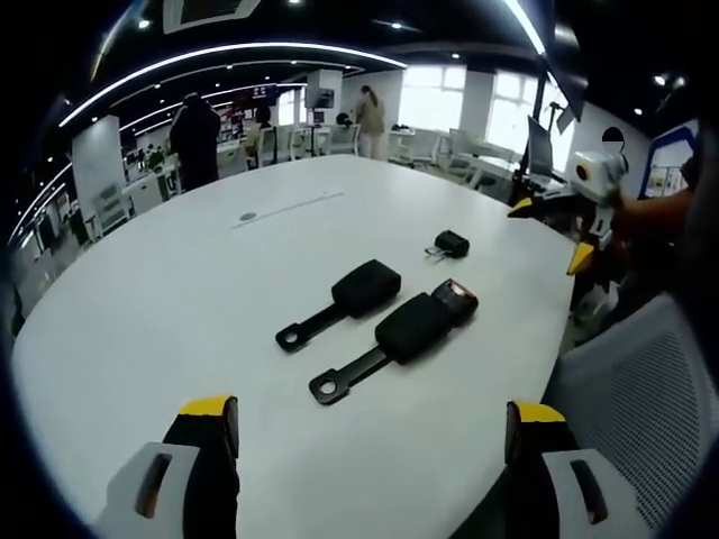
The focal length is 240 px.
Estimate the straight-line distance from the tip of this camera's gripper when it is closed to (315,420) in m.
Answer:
0.096

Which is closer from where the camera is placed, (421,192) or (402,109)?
(421,192)

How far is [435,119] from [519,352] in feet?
15.563

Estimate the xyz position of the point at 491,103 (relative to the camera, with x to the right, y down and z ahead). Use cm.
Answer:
(207.6, -313.8, 277.6)

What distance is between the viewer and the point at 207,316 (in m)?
0.248

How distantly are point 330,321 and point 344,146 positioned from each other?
11.976ft

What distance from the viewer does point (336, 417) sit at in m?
0.181

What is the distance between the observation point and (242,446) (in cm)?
14.7

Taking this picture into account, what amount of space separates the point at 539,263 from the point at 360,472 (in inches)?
18.71

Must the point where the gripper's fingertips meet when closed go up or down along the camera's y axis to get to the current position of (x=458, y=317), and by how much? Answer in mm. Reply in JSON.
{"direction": "up", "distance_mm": 25}

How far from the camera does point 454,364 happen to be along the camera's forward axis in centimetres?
22.7

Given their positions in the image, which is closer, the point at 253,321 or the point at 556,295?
the point at 253,321

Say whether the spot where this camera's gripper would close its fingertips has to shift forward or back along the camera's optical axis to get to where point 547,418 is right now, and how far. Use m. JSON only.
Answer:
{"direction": "back", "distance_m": 0.045}

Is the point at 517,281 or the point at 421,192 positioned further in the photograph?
the point at 421,192

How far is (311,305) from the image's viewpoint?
27.7 cm

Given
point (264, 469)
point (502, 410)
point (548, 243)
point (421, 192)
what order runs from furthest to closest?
point (421, 192)
point (548, 243)
point (502, 410)
point (264, 469)

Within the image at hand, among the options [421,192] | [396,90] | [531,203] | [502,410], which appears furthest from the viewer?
[396,90]

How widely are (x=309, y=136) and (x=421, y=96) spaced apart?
94.60 inches

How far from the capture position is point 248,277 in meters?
0.307

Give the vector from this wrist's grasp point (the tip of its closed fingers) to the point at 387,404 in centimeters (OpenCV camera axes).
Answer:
(1.2, 4.6, 7.7)

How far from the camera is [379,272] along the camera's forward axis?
28.2 cm

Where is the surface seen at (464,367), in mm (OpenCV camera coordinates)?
(98, 83, 224)

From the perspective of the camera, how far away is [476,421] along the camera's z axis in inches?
7.03

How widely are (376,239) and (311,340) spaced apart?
22.2cm

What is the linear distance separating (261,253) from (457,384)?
0.334 meters

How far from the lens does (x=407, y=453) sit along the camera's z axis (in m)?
0.159

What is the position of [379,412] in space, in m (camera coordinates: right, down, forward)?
(0.008, 0.109, 0.187)
